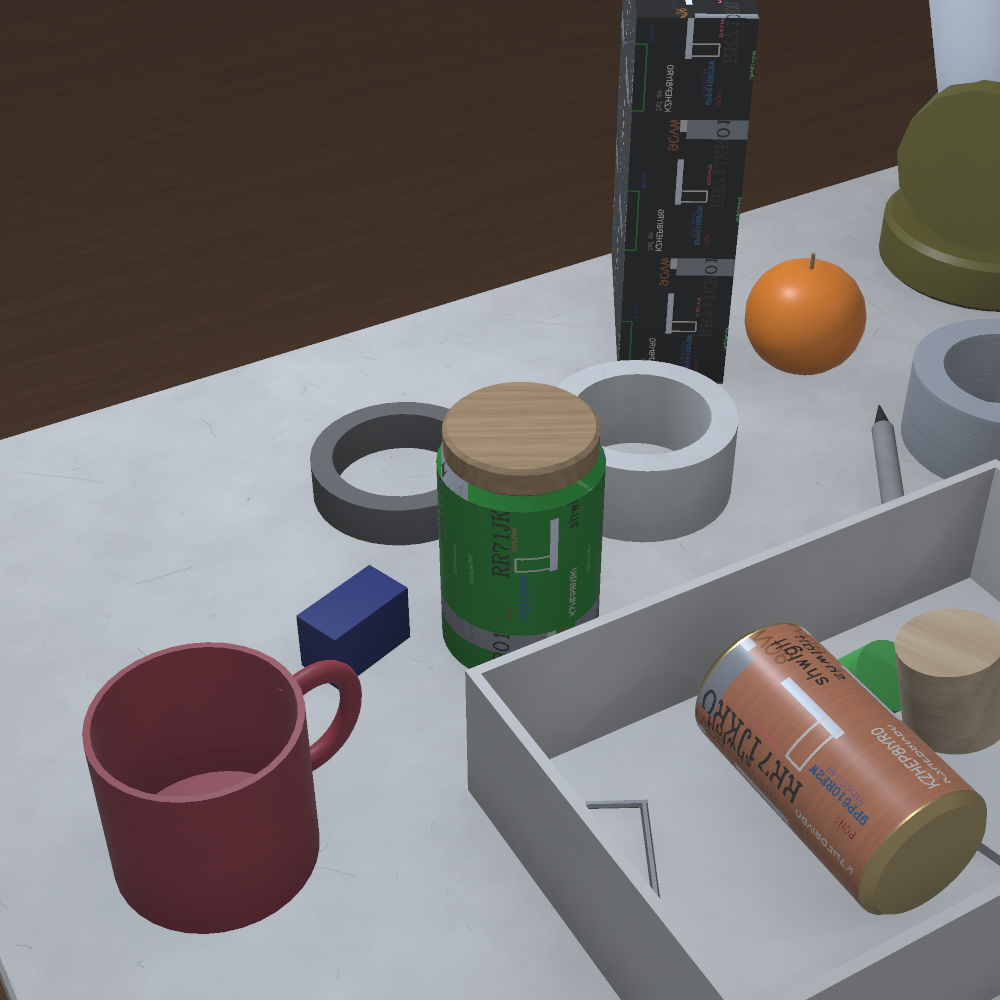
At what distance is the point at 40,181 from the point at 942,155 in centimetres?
216.0

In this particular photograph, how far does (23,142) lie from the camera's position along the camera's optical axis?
2964 mm

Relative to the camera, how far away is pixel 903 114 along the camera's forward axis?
3.044 meters

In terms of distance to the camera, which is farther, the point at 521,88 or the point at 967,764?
the point at 521,88

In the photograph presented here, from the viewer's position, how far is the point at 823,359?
0.957 metres

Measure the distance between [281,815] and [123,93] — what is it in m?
2.727

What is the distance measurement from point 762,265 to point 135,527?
0.470m

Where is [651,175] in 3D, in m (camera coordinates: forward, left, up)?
(0.896, -0.084, 0.181)

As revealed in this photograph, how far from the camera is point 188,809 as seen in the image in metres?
0.618

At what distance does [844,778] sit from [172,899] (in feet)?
0.909

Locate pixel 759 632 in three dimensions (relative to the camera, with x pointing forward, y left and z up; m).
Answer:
(0.707, -0.114, -0.058)

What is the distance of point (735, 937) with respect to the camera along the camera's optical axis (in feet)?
2.165

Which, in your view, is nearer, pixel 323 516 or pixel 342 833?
pixel 342 833

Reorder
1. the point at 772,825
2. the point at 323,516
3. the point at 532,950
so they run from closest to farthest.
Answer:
the point at 532,950 → the point at 772,825 → the point at 323,516

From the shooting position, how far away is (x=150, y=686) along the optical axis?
26.97 inches

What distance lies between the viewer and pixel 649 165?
2.927 ft

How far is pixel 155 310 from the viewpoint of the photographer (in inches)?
98.42
